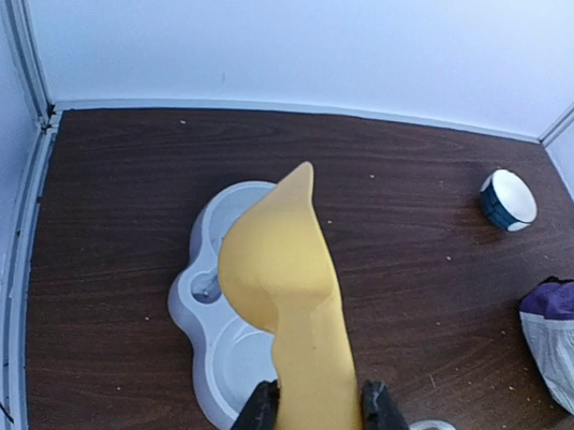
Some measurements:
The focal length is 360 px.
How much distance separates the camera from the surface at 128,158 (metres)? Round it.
0.48 m
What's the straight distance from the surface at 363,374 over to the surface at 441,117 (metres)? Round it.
0.57 m
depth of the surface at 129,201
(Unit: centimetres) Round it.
45 cm
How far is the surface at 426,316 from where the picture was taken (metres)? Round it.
0.46 m
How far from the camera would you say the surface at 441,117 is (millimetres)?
715 mm
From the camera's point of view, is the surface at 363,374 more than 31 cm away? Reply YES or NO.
YES
